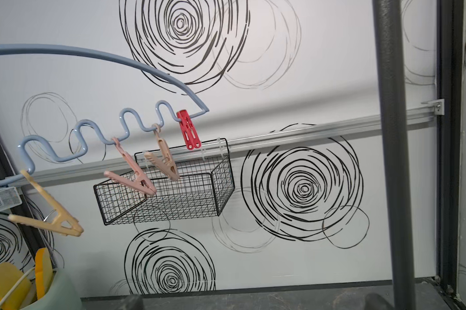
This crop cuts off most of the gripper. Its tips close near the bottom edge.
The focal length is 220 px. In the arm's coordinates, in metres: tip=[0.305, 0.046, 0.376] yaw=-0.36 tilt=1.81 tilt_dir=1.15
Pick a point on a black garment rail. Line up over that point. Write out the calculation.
Black garment rail: pixel (391, 146)
Going straight down, the gripper lands: below the picture
Offset right in the picture ≈ 0.107 m
Offset up in the picture ≈ 0.080 m
Picture right, in the arm's axes = (cos(yaw), sin(yaw)) = (cos(-0.36), sin(-0.36)) = (0.936, -0.352)
Picture up, in the arm's axes = (-sin(yaw), cos(yaw)) = (0.352, 0.936)
Move = offset right × picture right + offset up × picture up = 0.107 × (0.936, -0.352) + 0.080 × (0.352, 0.936) = (0.128, 0.037) m
Target = tip + move = (0.305, 0.046) + (0.128, 0.037) = (0.433, 0.083) m
Distance to move = √(0.128² + 0.037²) = 0.133 m
Lined up to begin with (within 0.02 m)? 0.133 ≥ 0.02, so no
